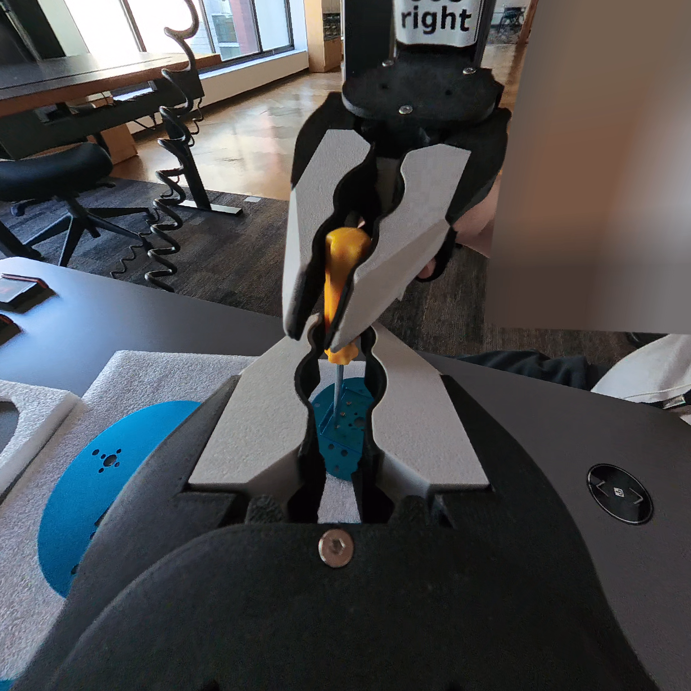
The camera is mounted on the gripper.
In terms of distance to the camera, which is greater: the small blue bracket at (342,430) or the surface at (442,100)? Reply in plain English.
I think the small blue bracket at (342,430).

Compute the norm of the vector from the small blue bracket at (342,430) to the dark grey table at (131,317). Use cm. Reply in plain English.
That's roughly 25.7 cm.

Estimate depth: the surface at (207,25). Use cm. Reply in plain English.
The surface at (207,25) sits about 378.6 cm away.

